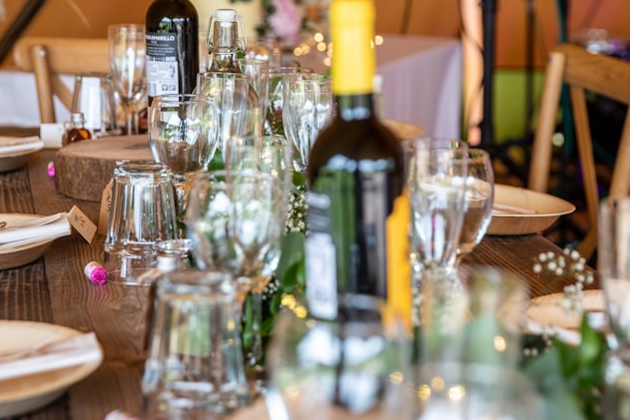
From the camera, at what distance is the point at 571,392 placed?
731 mm

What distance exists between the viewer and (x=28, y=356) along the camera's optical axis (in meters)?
0.87

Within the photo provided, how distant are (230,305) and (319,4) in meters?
2.49

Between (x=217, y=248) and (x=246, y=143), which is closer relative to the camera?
(x=217, y=248)

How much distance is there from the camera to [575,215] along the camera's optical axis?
4.33 meters

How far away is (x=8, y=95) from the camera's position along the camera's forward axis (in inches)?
125

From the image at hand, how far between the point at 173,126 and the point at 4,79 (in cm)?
206

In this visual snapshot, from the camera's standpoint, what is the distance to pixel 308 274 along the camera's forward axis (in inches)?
31.2

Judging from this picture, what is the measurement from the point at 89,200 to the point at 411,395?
1150 mm

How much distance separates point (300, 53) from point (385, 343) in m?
2.31

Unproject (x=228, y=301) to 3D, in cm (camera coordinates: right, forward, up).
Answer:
(-6, 82, -7)

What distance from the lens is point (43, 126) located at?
2.04 metres

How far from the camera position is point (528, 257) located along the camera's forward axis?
1316 mm

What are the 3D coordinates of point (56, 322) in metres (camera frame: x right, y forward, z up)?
(-0.24, 1.04, -0.11)

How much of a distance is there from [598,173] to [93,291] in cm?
421

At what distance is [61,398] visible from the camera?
0.86 m

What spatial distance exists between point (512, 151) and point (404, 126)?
346 cm

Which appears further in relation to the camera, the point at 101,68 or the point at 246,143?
the point at 101,68

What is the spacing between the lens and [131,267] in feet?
4.02

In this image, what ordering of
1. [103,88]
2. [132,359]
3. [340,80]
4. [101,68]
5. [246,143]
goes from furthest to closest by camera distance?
[101,68], [103,88], [246,143], [132,359], [340,80]

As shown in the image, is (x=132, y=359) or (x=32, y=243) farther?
(x=32, y=243)

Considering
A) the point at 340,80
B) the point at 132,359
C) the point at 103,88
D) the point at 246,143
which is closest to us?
the point at 340,80

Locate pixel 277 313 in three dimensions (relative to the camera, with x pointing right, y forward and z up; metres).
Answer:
(-0.03, 0.98, -0.09)
